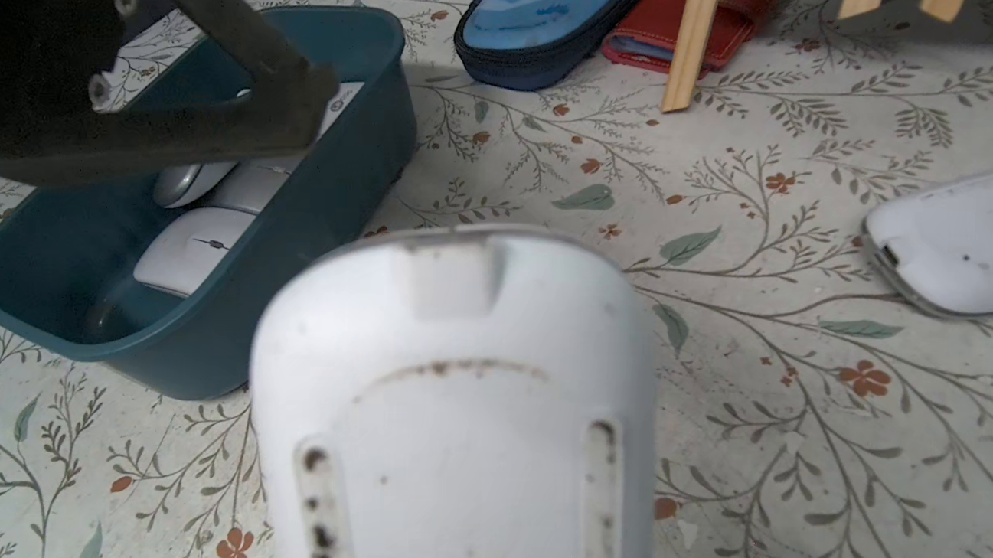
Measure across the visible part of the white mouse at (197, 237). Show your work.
True size ≈ 5.6 cm
Edges: (155, 288), (222, 209)
Size in the image = √((222 - 155)² + (288 - 209)²) = 104 px
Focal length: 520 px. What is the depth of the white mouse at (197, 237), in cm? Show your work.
Depth = focal length · true size / size in the image = 520 · 5.6 / 104 = 28.0 cm
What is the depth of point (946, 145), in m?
0.254
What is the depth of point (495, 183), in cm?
30.9
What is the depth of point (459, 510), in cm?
6.0
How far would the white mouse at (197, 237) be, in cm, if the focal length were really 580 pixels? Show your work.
Depth = focal length · true size / size in the image = 580 · 5.6 / 104 = 31.2 cm
